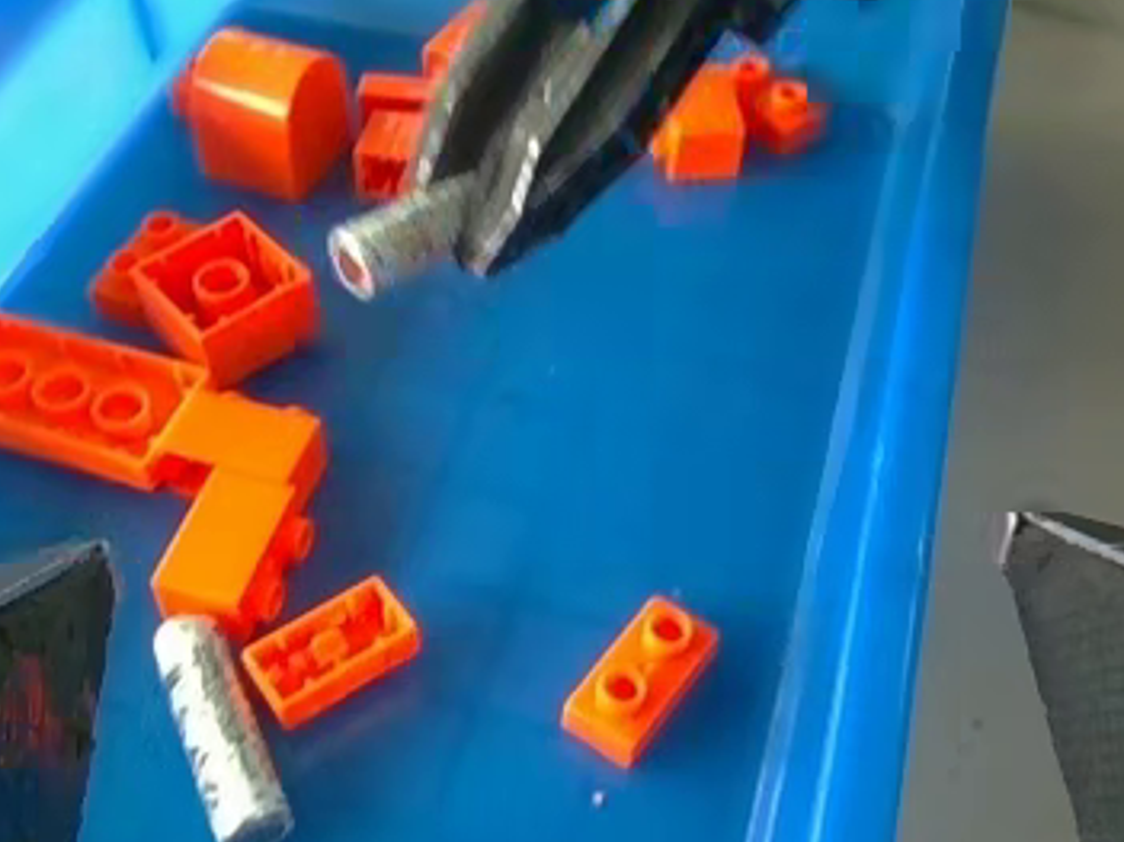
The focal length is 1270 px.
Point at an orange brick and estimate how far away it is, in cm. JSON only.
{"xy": [616, 712], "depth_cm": 22.4}
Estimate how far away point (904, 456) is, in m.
0.20
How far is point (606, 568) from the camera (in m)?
0.26
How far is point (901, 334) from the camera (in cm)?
21.9
